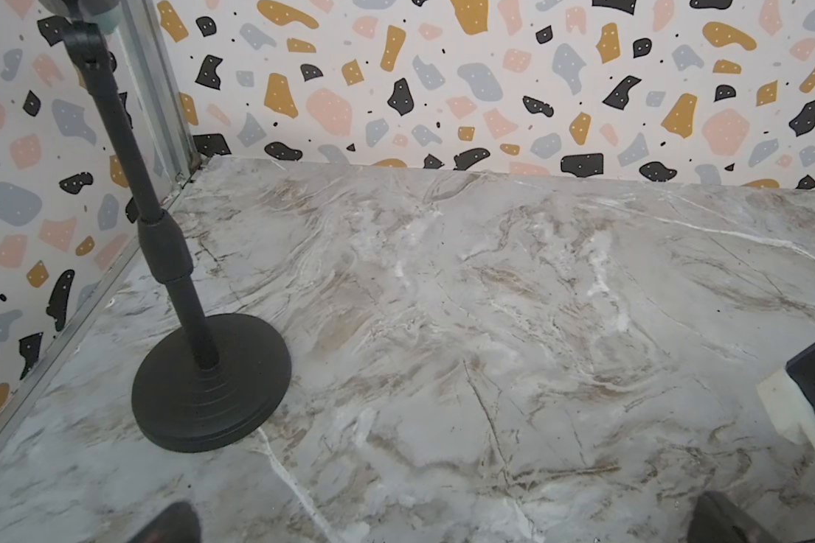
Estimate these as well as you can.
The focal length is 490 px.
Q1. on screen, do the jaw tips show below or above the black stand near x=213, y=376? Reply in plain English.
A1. The jaw tips appear below the black stand near x=213, y=376 in the 2D image.

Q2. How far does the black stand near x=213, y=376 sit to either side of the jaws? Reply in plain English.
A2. The lateral move that lines the hand up with the black stand near x=213, y=376 is 170 millimetres left.

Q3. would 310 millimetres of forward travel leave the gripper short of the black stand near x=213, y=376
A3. no

